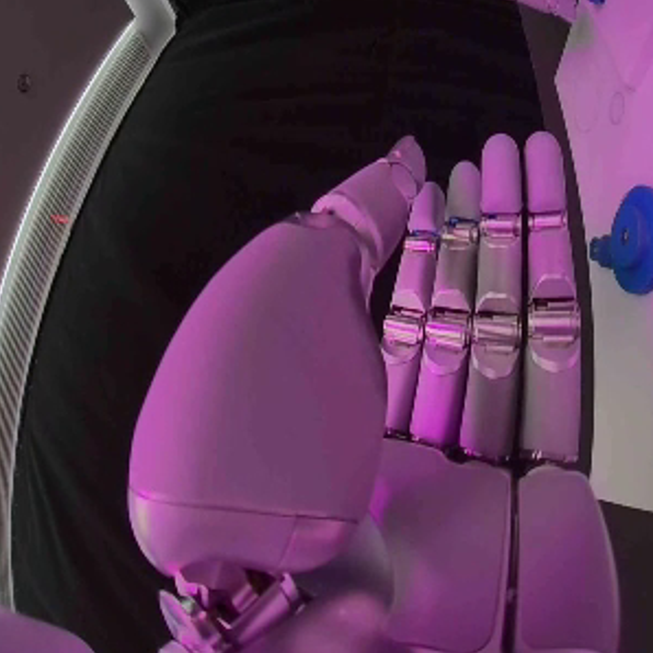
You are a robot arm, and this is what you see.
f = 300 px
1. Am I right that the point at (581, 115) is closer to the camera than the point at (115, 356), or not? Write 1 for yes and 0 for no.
1
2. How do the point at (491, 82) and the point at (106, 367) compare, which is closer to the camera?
the point at (491, 82)
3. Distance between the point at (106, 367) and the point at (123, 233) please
363 millimeters
